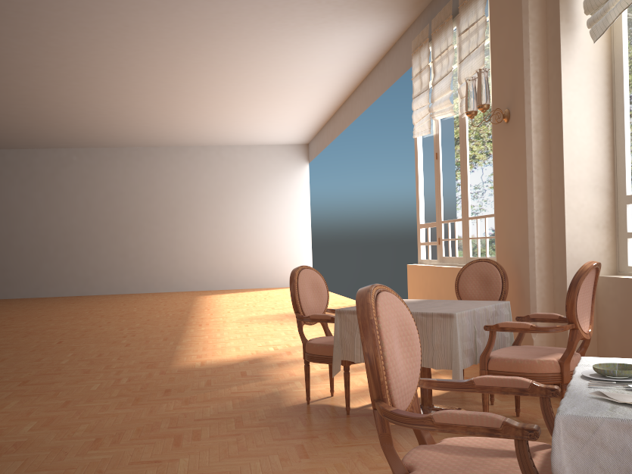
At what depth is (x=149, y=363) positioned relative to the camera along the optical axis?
6380mm

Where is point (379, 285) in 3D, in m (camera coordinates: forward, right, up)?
(2.03, 0.19, -0.15)

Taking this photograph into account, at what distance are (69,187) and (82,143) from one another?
4.59ft

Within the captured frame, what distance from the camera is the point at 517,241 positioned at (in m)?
4.81

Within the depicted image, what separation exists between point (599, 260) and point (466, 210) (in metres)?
2.66

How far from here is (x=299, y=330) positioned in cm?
450

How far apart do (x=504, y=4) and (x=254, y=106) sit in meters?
9.29

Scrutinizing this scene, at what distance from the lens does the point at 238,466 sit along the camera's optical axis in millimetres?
3213

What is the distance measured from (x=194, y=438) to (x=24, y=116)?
471 inches

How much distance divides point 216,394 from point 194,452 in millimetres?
1406

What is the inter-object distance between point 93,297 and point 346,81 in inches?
362

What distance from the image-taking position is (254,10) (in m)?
8.38

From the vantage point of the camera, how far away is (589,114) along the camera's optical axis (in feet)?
14.8

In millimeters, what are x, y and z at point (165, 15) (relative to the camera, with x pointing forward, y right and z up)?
(8383, -1870, 2742)

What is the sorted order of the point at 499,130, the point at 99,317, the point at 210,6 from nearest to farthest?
the point at 499,130 → the point at 210,6 → the point at 99,317

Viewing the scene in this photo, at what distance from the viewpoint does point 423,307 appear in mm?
3972

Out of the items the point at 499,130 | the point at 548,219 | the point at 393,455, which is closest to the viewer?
the point at 393,455

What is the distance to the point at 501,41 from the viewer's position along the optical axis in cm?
501

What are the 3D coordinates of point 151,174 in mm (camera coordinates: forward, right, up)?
(18330, -4504, 1710)

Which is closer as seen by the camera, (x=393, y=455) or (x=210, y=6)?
(x=393, y=455)

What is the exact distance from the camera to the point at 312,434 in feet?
12.3

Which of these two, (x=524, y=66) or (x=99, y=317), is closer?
(x=524, y=66)

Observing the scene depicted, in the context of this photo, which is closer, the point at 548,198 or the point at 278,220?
the point at 548,198
